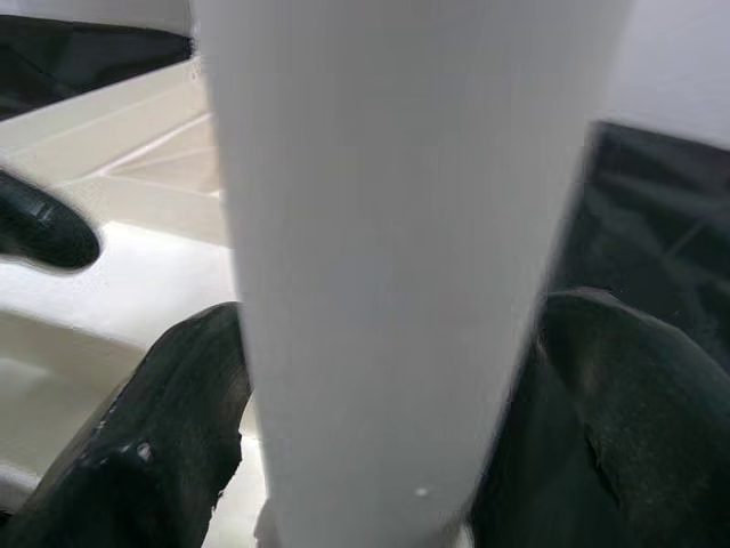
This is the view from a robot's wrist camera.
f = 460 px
Depth to the surface at (277, 436), please.
Approximately 73 mm
Depth to the surface at (334, 377), please.
Approximately 61 mm
Depth to the surface at (202, 324), please.
Approximately 77 mm
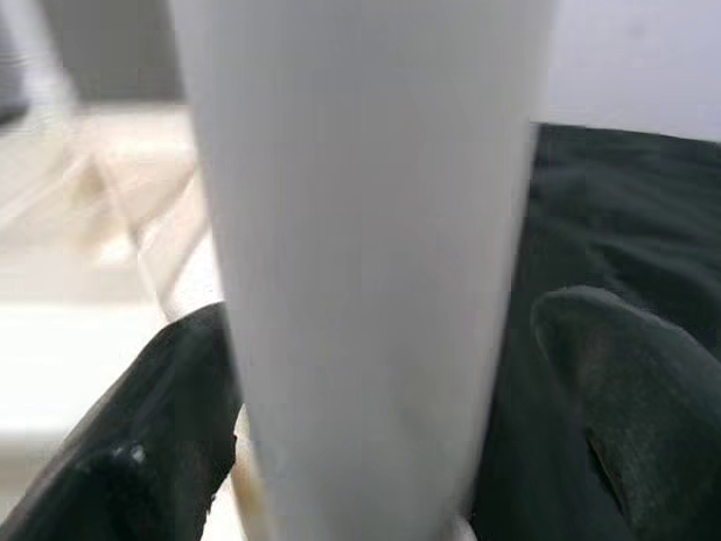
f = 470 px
Depth to the surface at (607, 271), please.
Approximately 303 mm
Depth to the surface at (630, 494), please.
Approximately 65 mm
Depth to the surface at (224, 454), please.
Approximately 71 mm
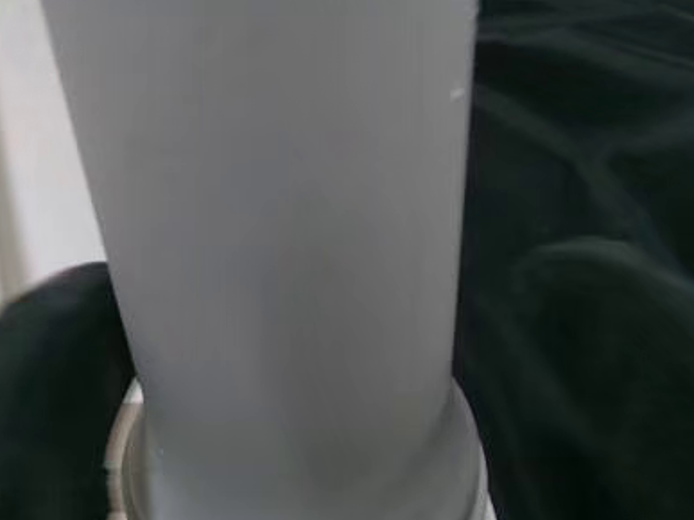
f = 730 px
Depth to the surface at (632, 147), please.
Approximately 264 mm
Depth to the surface at (296, 325), please.
Approximately 67 mm
Depth to the surface at (86, 144), please.
Approximately 63 mm
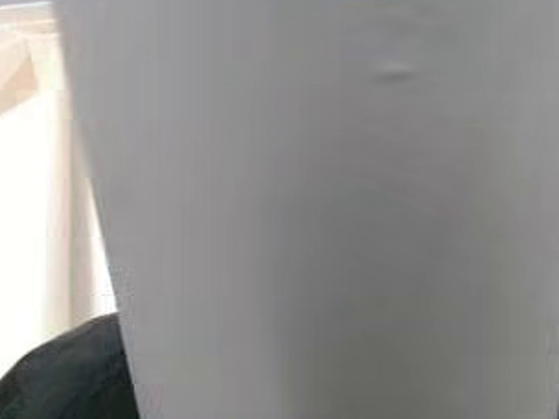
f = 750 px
Depth to the surface at (433, 272), please.
Approximately 59 mm
Depth to the surface at (440, 210), please.
Approximately 57 mm
Depth to the surface at (252, 388), please.
Approximately 61 mm
